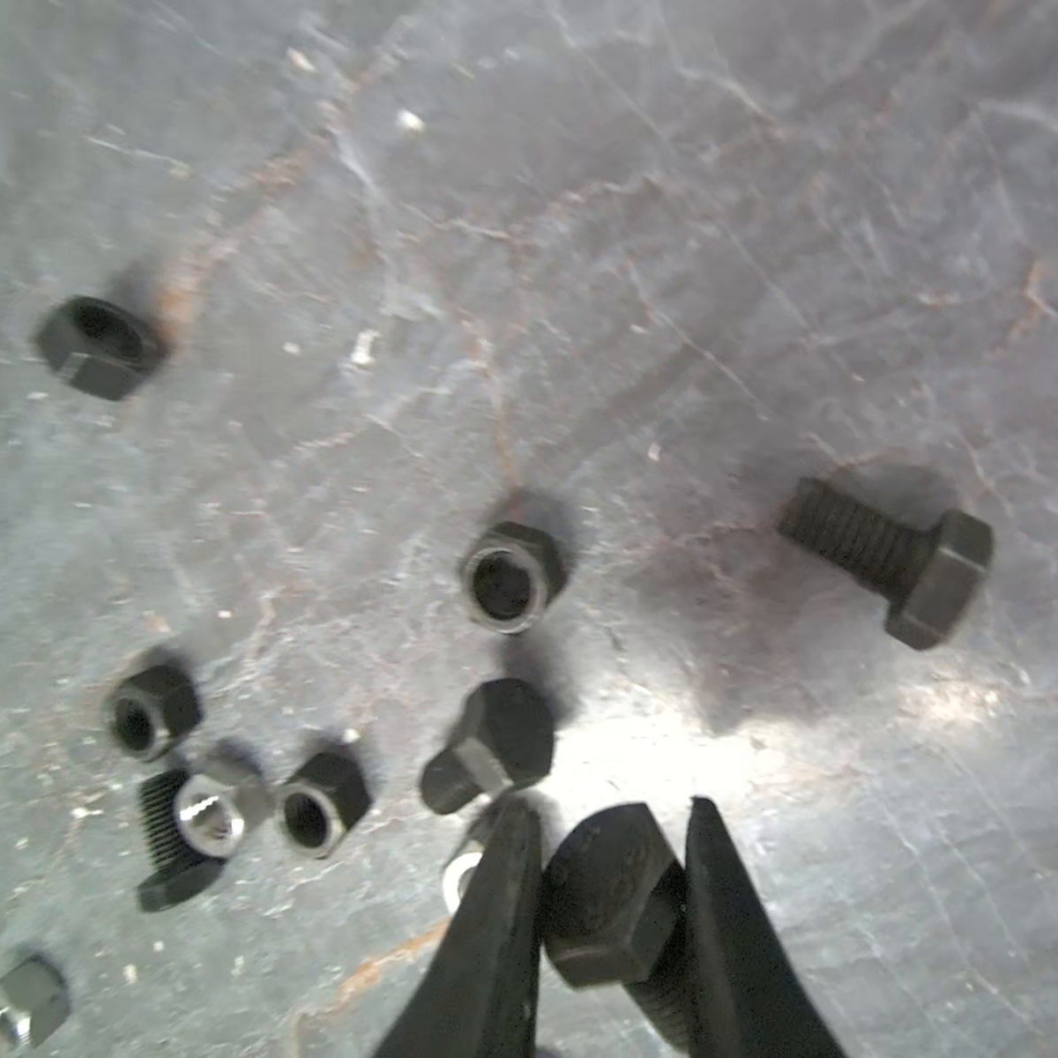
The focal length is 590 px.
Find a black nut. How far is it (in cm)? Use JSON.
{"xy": [102, 350], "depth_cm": 13.8}
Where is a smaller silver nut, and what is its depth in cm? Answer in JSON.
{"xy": [226, 802], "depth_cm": 15.9}
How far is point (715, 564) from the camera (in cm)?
12.8
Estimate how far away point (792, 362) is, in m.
0.118
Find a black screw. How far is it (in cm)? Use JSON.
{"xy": [925, 570], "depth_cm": 9.9}
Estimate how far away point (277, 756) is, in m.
0.166
